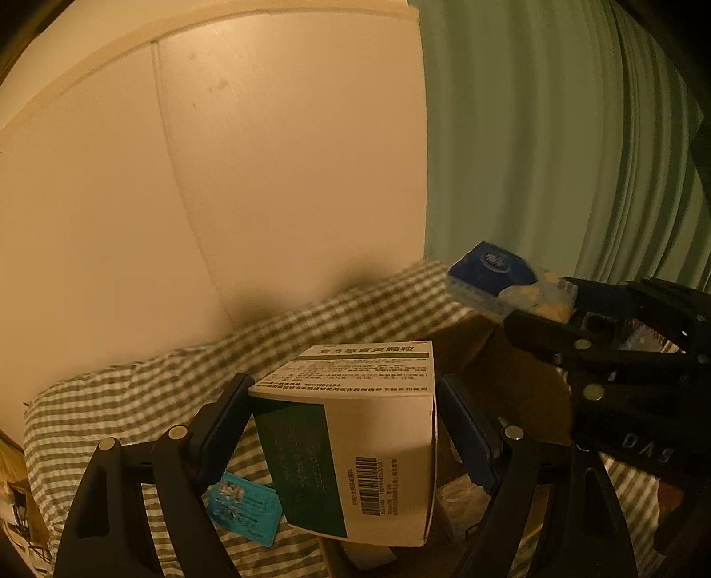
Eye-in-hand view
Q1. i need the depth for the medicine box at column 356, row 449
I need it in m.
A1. 0.085 meters

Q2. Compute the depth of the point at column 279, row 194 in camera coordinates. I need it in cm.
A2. 28.3 centimeters

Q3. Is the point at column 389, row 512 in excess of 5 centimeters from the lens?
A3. yep

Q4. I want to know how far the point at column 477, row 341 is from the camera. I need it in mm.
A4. 244 millimeters

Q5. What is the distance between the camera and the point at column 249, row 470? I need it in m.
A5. 0.239 meters

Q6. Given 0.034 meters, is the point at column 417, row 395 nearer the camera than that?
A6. nope

